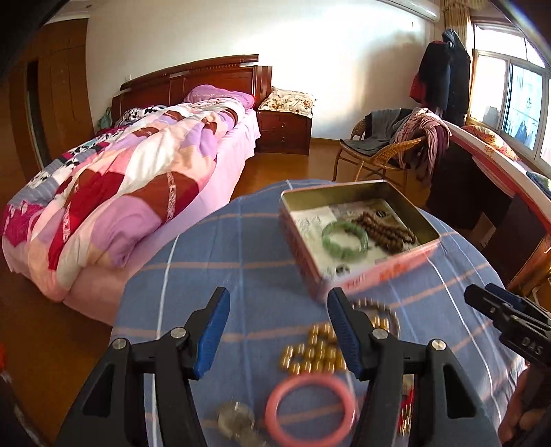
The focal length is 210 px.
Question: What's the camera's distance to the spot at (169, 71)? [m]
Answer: 1.576 m

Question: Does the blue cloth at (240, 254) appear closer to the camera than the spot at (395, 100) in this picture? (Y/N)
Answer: Y

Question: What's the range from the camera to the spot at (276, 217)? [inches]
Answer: 12.6 in

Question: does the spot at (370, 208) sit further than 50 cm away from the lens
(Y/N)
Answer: N

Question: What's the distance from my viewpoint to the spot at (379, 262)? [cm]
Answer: 20.5 cm

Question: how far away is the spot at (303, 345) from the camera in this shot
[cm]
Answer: 18.2 cm

